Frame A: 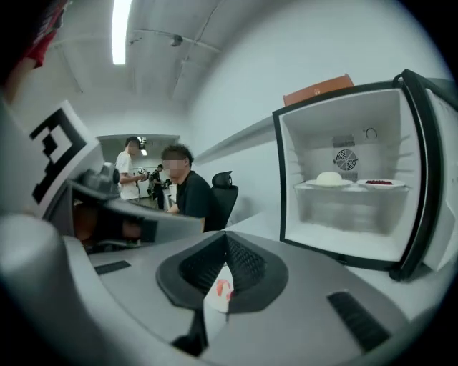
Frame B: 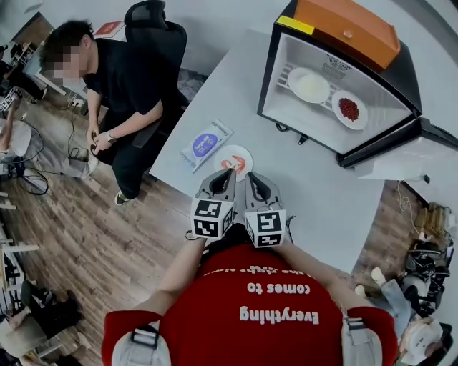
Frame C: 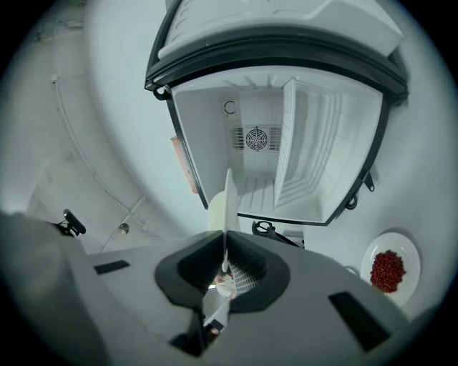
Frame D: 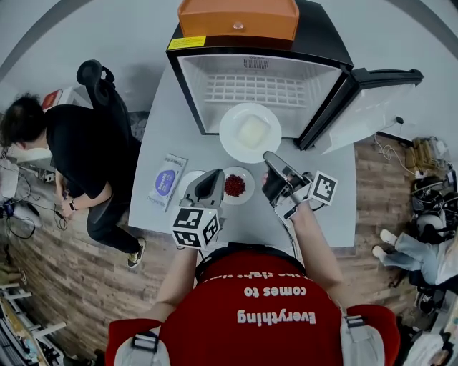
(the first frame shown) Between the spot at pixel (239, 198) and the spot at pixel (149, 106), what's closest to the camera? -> spot at pixel (239, 198)
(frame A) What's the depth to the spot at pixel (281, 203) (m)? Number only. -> 0.33
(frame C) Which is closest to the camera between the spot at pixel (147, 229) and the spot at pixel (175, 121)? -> spot at pixel (175, 121)
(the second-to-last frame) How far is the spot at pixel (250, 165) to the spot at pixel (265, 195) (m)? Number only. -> 0.15
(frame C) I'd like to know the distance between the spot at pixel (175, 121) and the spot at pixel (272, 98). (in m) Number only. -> 0.30
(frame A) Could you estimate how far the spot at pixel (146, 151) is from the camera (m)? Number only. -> 3.82
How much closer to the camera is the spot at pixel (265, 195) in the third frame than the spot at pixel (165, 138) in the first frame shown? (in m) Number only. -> 2.05
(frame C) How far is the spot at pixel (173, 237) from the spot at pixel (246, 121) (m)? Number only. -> 3.26
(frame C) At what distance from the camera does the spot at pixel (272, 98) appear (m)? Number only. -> 0.29
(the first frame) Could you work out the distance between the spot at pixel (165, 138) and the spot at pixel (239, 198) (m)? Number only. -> 2.44
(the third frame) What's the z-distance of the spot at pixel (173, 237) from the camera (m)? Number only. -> 2.59
